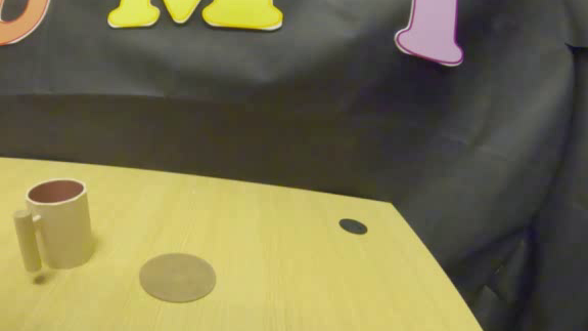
**How far would I have to move to get from point (x=130, y=236) to point (x=292, y=122) in a straight line in centimetres? A rough figure will do. Format: JSON**
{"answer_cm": 37}

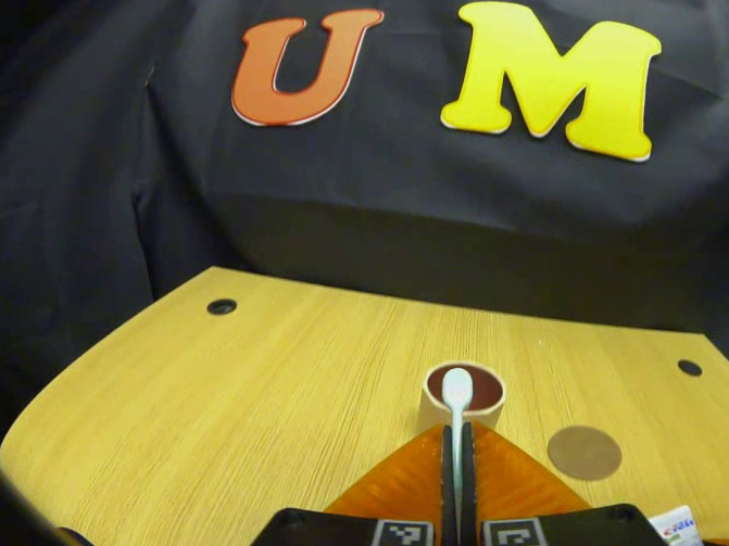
**How far would I have to move to get from point (x=280, y=264) to the cup at (x=482, y=391) in a straight line in centimetres? A rough figure will do. Format: JSON**
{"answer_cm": 46}

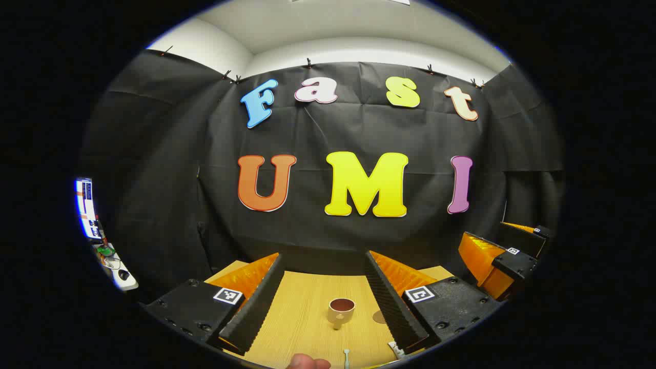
**How far would I have to move to get from the wooden desktop at (x=302, y=307) to the small cup at (x=341, y=312) in a straight line in centimetres? A rough figure will do. Format: JSON**
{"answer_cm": 16}

